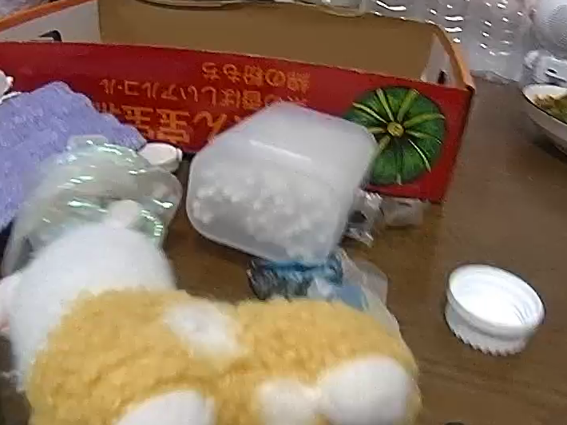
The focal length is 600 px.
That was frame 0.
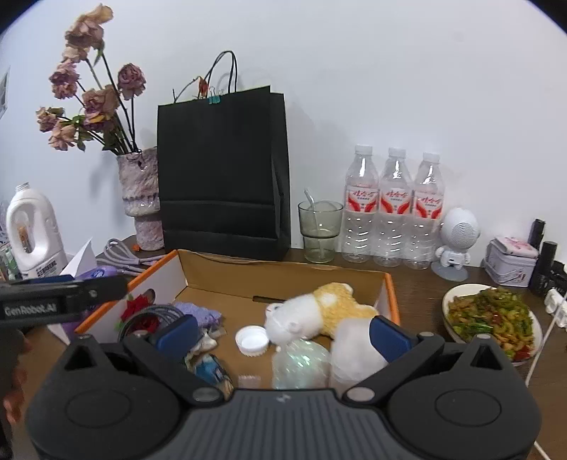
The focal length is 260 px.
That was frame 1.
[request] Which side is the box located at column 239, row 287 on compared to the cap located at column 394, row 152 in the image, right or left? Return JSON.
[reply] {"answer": "left"}
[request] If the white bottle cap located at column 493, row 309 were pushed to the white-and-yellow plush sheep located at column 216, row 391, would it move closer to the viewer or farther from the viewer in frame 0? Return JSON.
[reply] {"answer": "closer"}
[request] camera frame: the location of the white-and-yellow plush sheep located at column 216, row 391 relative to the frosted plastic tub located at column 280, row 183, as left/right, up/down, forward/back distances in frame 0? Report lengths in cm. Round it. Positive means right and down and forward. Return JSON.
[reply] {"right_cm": -2, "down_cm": 6, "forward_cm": -10}
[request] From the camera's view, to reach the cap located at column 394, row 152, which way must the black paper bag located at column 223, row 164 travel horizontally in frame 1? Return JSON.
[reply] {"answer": "right"}
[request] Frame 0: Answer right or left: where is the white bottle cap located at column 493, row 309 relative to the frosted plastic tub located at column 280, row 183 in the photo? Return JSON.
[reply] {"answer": "right"}
